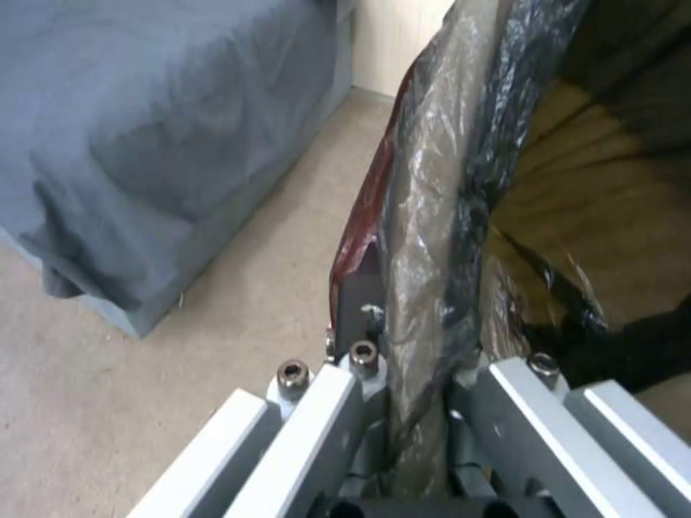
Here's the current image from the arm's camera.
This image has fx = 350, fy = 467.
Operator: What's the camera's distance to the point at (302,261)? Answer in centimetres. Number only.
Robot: 67.6
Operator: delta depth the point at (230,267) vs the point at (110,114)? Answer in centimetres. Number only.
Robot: 25.8
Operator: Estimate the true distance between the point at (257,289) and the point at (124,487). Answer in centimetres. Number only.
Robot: 28.9
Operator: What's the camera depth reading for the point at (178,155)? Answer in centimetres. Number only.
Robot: 48.5
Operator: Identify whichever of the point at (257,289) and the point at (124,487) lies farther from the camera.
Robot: point at (257,289)
